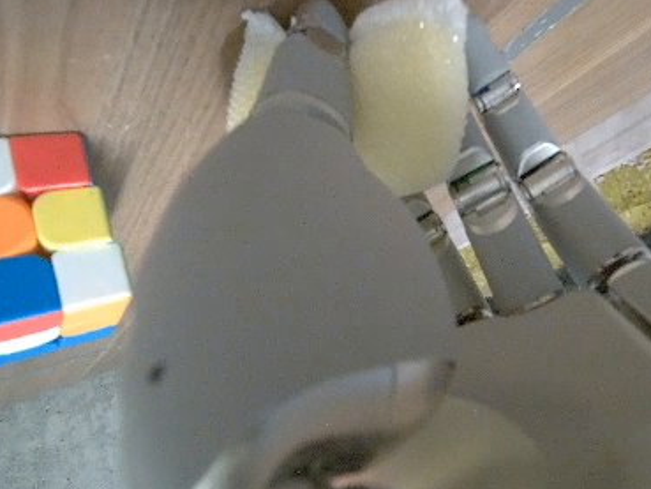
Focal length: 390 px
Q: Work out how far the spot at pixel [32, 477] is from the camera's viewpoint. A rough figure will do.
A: about 65 cm
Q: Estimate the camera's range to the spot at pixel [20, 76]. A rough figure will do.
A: about 12 cm
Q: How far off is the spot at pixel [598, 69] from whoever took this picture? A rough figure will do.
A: about 23 cm
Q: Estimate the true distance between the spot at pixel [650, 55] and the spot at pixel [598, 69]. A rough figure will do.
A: about 5 cm
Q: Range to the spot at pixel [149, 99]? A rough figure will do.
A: about 14 cm
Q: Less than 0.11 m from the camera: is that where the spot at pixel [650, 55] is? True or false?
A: false
